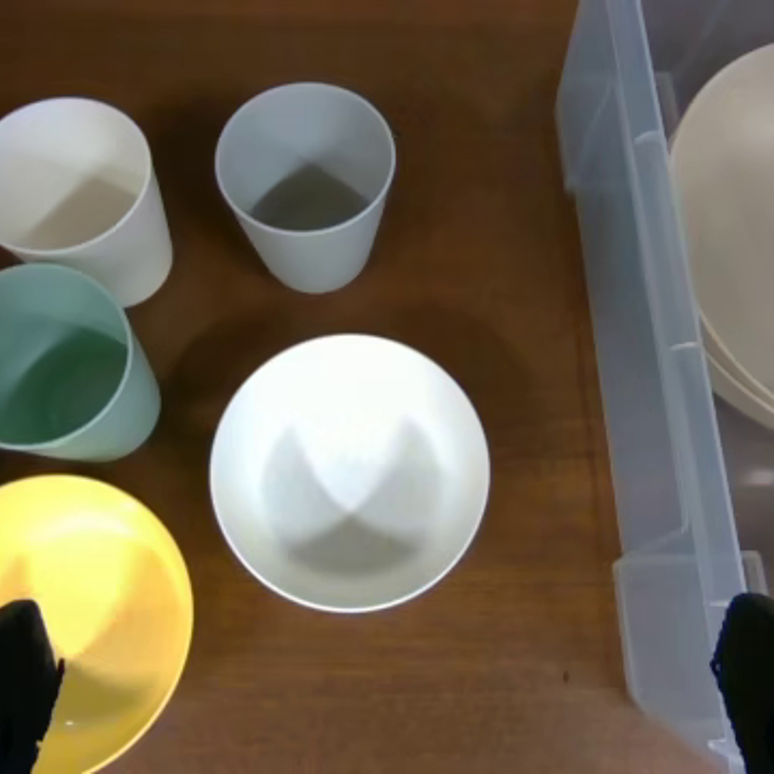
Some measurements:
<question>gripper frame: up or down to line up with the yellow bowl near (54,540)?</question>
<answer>Down.</answer>
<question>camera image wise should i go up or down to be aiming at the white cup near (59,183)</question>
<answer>Up.</answer>
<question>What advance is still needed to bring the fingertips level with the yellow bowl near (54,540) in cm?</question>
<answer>19.0 centimeters.</answer>
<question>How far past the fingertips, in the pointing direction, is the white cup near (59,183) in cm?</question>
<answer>27.7 centimeters.</answer>
